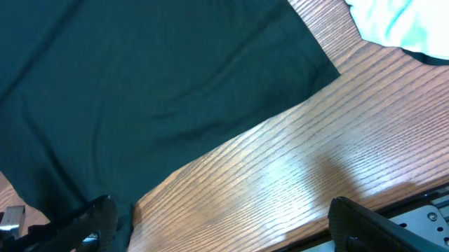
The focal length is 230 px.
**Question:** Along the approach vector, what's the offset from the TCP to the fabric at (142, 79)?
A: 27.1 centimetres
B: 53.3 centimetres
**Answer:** A

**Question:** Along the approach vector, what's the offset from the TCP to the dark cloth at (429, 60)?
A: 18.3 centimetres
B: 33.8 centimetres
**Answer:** A

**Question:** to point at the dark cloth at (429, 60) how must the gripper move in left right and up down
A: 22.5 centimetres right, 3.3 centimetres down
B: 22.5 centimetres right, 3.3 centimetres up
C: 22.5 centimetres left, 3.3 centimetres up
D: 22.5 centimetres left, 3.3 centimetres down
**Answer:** B

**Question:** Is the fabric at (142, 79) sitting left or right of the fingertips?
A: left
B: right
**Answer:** A

